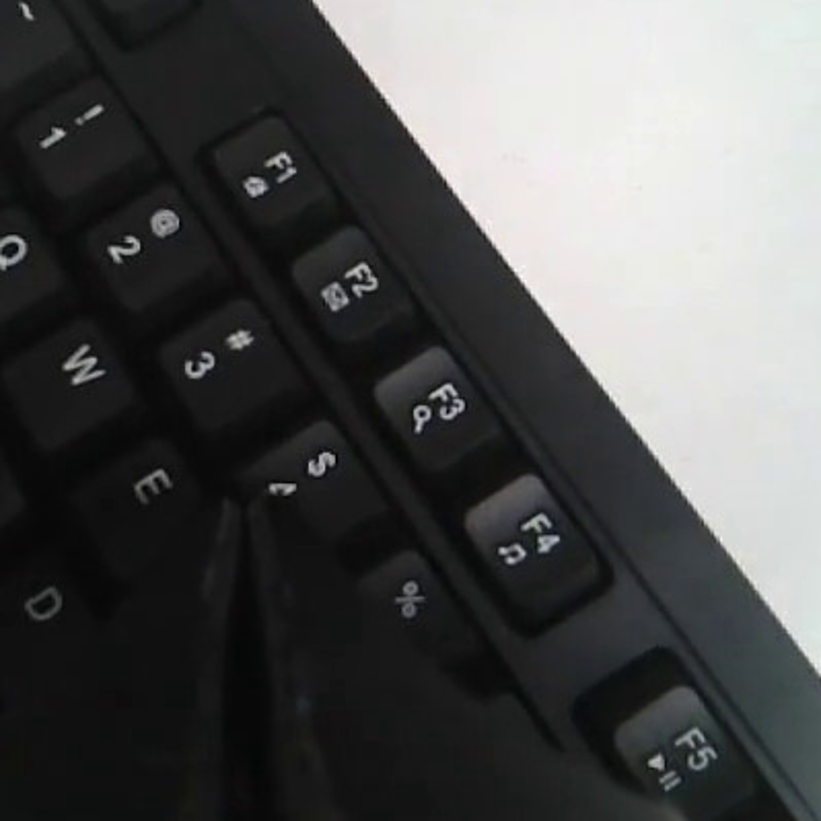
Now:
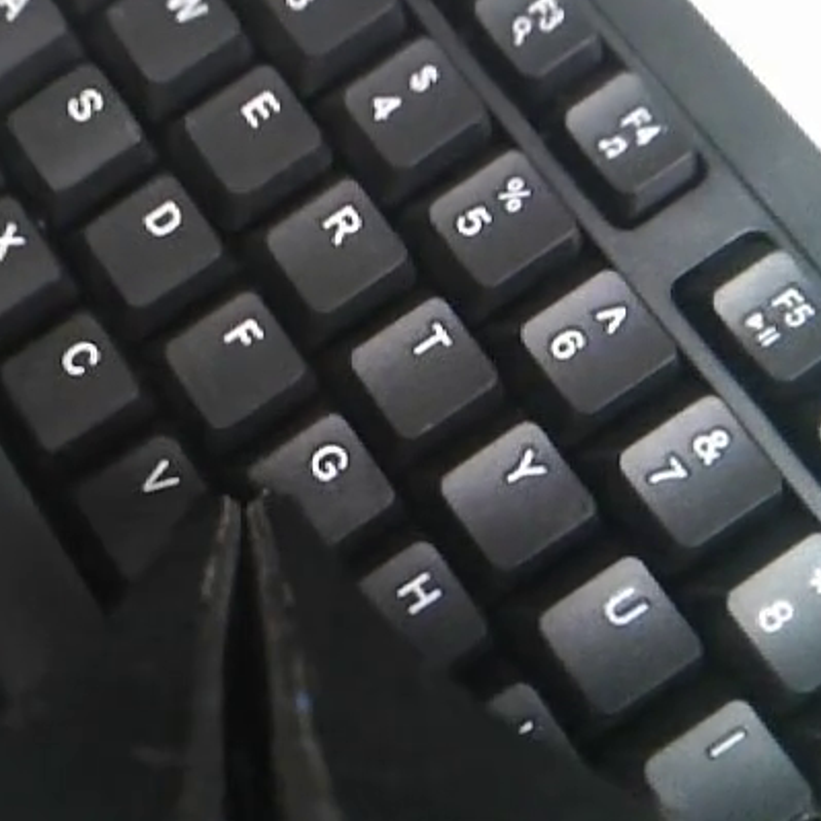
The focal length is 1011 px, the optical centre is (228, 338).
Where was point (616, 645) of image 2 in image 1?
out of view
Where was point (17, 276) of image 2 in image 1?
out of view
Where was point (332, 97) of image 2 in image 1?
[226, 476]
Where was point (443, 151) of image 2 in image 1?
[338, 544]
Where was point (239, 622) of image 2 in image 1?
on the gripper
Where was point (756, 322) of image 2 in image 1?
[657, 761]
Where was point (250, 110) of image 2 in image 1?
[140, 487]
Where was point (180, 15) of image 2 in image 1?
[74, 380]
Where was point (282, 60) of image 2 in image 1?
[178, 431]
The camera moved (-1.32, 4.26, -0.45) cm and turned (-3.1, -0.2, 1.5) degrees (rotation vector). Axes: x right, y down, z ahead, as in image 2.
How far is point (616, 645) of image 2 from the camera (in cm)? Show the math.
Match in image 1: out of view, so can't triangulate
Estimated depth ≈ 11.9 cm
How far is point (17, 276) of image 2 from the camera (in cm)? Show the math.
Match in image 1: out of view, so can't triangulate
Estimated depth ≈ 13.3 cm
